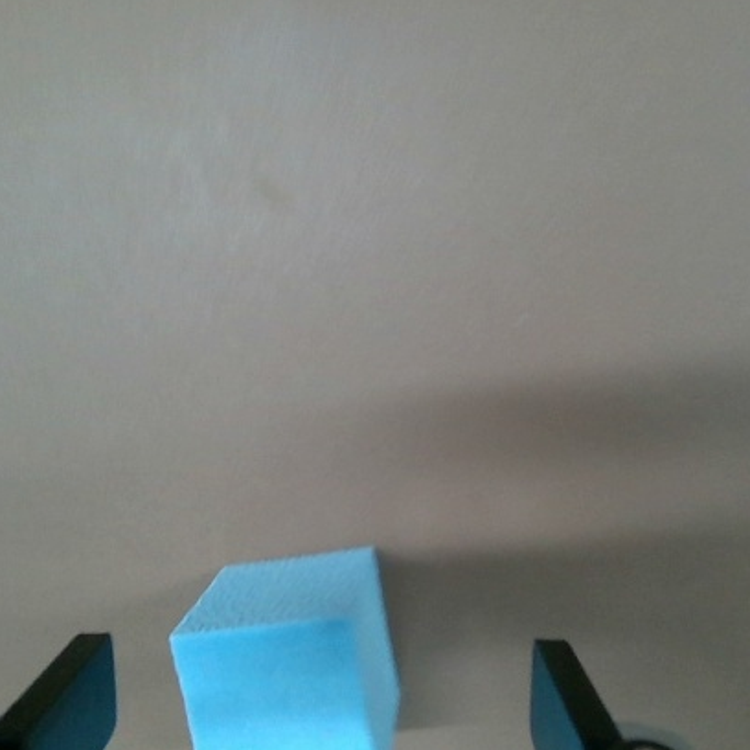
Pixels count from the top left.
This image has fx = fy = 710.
Query: Distance and direction, both horizontal and vertical, from the gripper's aim to the blue block at (291, 704), in cm? Use signs: + is right and up.
Result: -1.4, -3.8
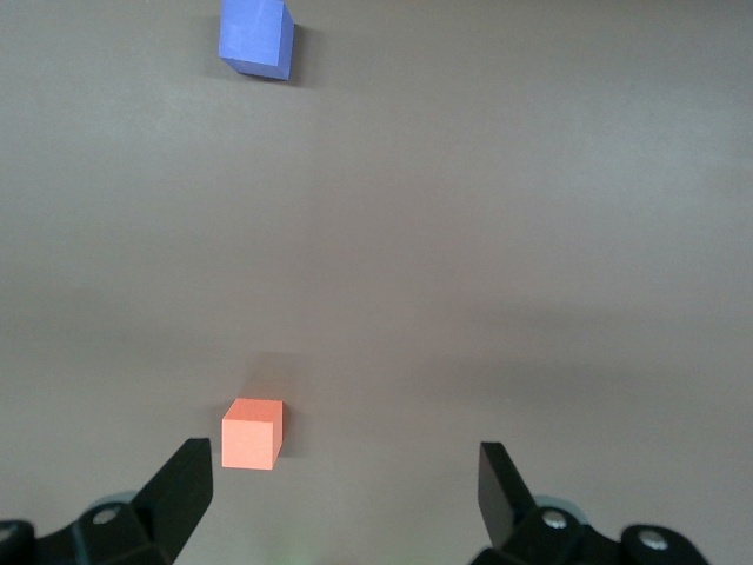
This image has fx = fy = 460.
Query: Distance and direction, both horizontal and vertical, from the gripper's aim to the purple block at (255, 39), in cm? Use signs: + is right and up.
Result: -10.9, 26.8
